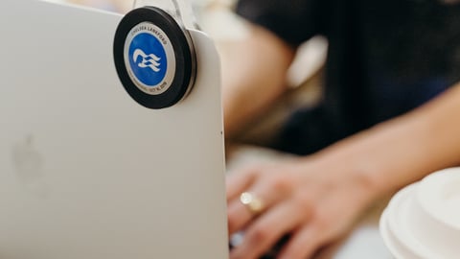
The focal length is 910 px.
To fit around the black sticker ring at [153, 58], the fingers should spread 59 mm.
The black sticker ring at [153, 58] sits 529 mm from the camera.
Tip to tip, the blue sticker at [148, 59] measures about 32 mm.
